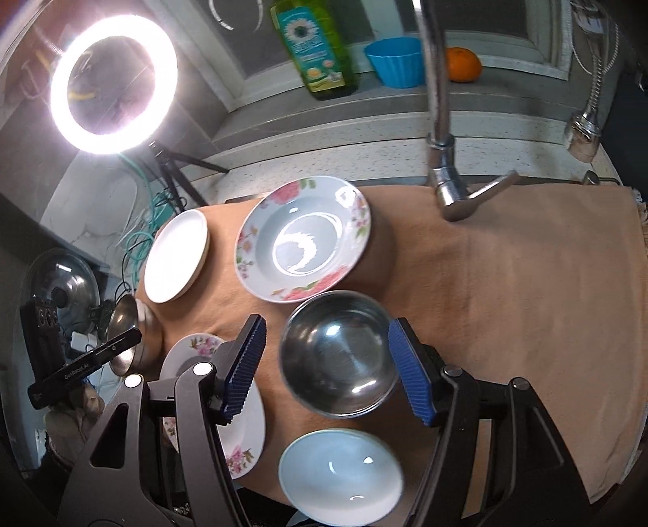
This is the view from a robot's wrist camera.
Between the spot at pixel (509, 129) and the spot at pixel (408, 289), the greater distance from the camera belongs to the spot at pixel (509, 129).
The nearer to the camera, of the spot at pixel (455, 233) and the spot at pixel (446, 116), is the spot at pixel (446, 116).
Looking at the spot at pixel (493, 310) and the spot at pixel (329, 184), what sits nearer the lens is the spot at pixel (493, 310).
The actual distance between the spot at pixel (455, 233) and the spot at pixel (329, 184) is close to 17 centimetres.
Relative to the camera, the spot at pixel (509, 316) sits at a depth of 20 centimetres.
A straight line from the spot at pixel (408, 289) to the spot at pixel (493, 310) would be 10 centimetres long.
